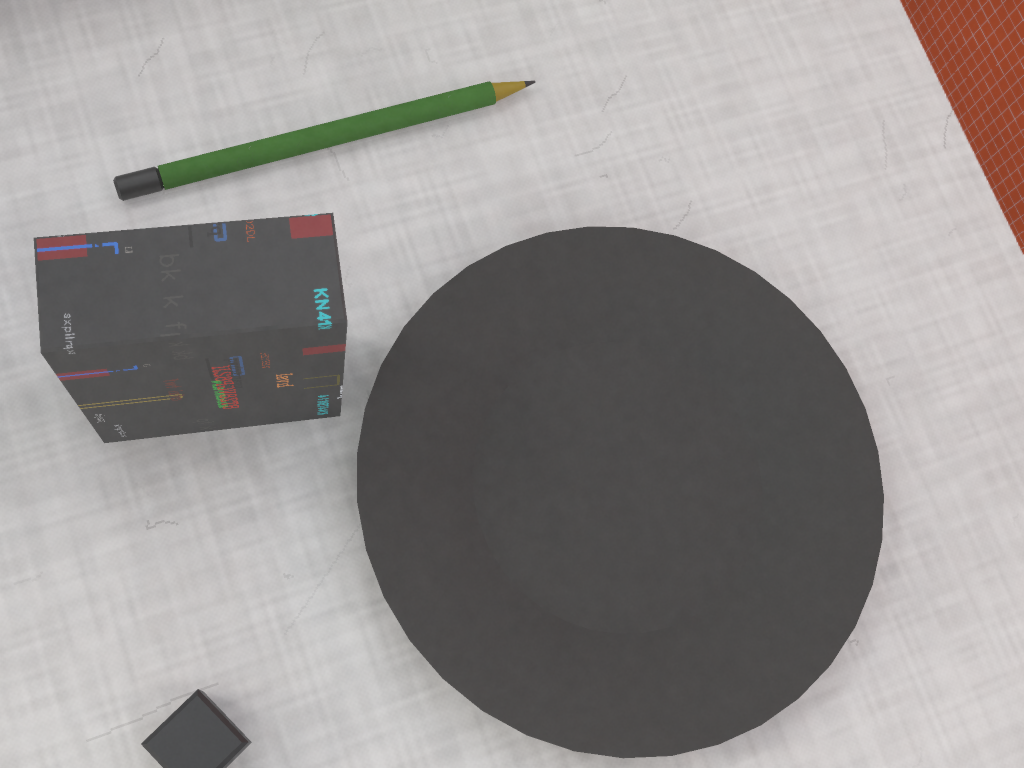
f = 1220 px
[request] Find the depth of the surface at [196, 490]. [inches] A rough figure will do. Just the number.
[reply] 15
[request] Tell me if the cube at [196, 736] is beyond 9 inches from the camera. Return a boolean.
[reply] true
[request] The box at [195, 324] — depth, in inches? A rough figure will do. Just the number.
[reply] 12
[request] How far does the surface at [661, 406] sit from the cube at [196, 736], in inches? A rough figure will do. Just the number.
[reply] 7
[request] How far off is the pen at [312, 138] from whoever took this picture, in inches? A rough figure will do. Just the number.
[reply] 16
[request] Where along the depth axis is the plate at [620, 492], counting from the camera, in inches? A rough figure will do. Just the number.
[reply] 15
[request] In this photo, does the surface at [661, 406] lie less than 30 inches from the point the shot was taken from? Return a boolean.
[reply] true
